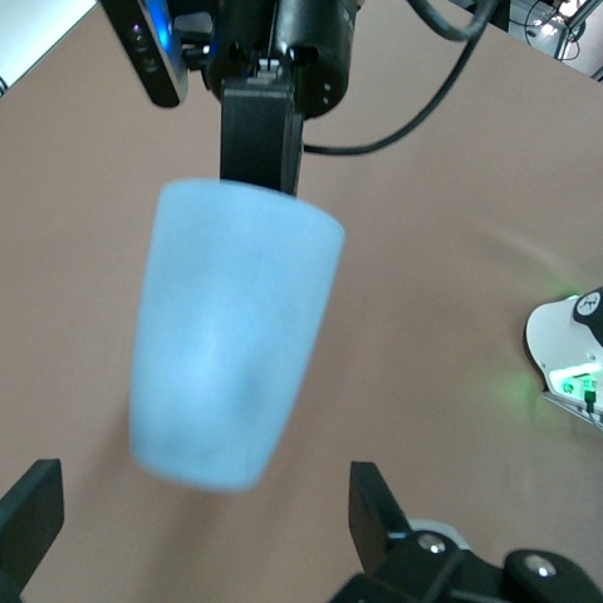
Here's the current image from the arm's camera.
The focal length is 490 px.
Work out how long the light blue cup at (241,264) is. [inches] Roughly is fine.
around 5 in
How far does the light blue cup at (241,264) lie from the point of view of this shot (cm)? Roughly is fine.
21 cm from the camera.
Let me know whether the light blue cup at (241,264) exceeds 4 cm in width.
Yes.
